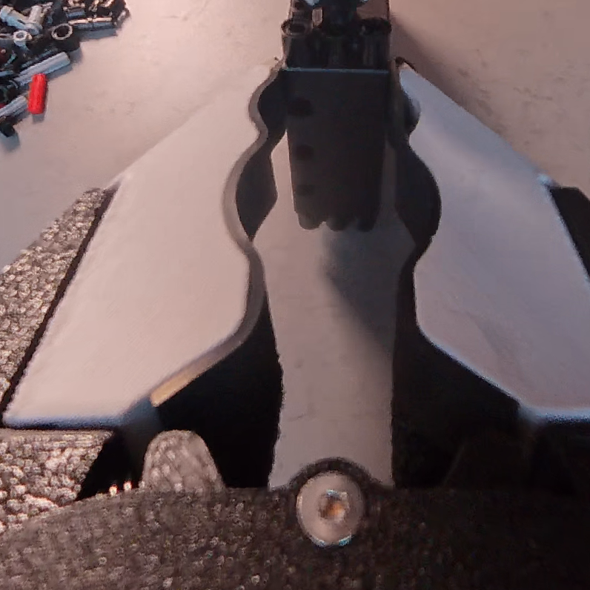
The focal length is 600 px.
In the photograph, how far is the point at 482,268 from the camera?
8.1cm

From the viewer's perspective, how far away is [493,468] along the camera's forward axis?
64 millimetres

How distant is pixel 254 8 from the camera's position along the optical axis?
0.217 meters

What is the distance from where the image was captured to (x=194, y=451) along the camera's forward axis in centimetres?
6.6

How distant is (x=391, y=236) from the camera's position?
0.615ft

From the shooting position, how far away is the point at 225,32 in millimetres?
214

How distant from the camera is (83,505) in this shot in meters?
0.062

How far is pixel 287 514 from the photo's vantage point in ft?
0.194

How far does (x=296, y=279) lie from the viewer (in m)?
0.187
